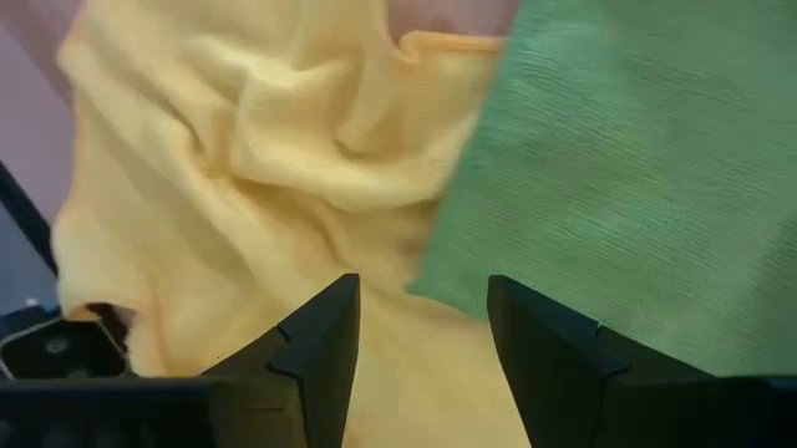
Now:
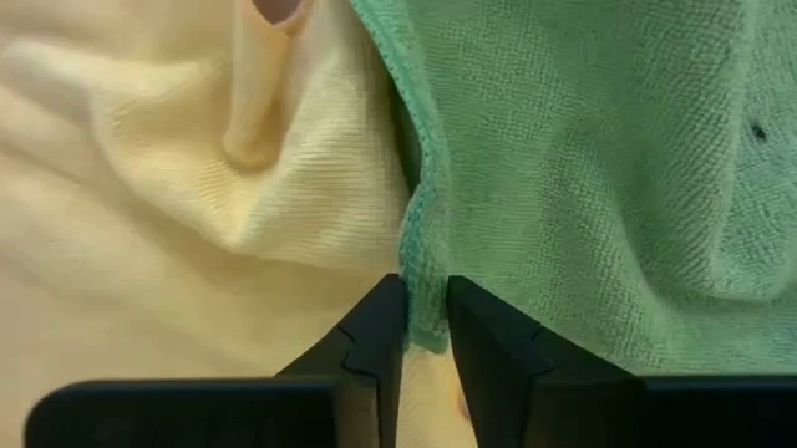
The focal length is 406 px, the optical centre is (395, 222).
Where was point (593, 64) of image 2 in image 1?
out of view
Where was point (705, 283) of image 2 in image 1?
out of view
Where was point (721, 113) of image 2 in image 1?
out of view
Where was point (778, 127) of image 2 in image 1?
out of view
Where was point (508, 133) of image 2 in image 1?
out of view
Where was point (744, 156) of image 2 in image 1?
out of view
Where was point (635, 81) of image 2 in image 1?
out of view
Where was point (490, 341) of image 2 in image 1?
on the gripper
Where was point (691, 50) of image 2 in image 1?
out of view
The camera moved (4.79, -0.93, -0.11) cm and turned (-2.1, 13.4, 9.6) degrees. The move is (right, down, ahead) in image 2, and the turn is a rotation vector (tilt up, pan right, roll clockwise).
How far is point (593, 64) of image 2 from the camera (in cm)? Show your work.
Same point in image 1: out of view, so can't triangulate
Depth ~ 11.9 cm
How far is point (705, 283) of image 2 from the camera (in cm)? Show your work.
Same point in image 1: out of view, so can't triangulate
Depth ~ 12.7 cm
